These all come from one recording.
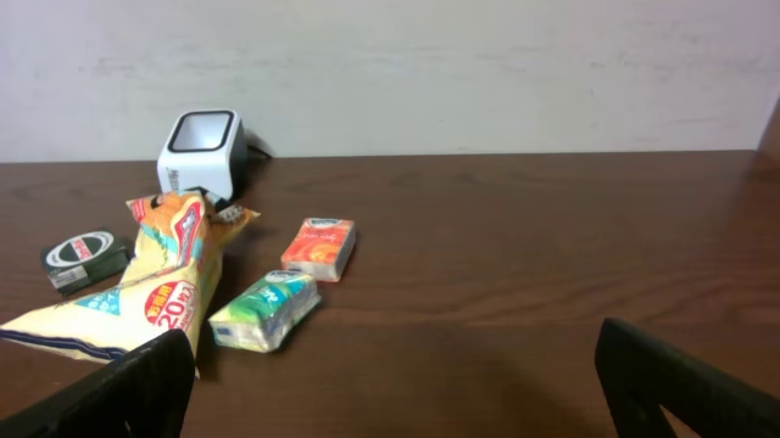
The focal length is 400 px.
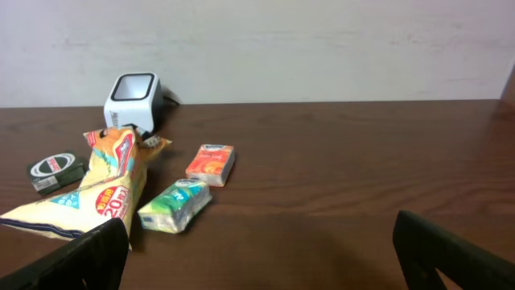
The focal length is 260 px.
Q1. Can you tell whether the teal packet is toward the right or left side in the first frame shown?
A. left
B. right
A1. A.

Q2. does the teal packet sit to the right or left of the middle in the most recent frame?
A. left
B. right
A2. A.

